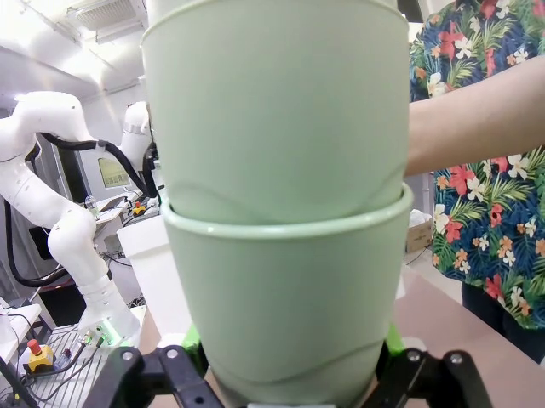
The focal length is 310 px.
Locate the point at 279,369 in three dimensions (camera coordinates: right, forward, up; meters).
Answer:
(0.002, 0.082, -0.044)

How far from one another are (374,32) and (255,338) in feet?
0.27

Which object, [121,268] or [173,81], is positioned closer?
[173,81]

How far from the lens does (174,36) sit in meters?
0.06

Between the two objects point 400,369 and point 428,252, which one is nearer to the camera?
point 400,369

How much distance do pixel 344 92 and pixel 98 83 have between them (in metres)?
5.56

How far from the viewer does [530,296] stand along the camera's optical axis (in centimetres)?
38.7

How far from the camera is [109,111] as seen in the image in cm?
435.0

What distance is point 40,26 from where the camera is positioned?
2083mm

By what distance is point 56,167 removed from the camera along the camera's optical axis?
401.1cm

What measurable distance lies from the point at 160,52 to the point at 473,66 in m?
0.57

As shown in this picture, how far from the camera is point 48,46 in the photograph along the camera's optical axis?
8.375 feet

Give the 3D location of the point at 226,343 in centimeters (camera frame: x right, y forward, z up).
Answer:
(-1.4, 8.4, -3.7)

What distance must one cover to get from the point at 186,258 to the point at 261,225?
24 mm

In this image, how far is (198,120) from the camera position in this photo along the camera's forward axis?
0.204 ft

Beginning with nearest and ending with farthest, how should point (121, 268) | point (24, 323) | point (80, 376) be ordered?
point (80, 376) → point (24, 323) → point (121, 268)

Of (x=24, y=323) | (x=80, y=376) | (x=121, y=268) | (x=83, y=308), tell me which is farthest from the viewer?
(x=121, y=268)

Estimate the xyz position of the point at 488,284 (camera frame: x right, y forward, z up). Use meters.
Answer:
(0.440, 0.509, -0.138)

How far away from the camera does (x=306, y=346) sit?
0.255 feet

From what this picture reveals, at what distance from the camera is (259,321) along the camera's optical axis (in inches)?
2.96

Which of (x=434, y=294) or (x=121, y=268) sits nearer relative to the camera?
(x=434, y=294)

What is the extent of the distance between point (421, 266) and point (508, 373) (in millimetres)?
1935

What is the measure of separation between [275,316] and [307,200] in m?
0.03
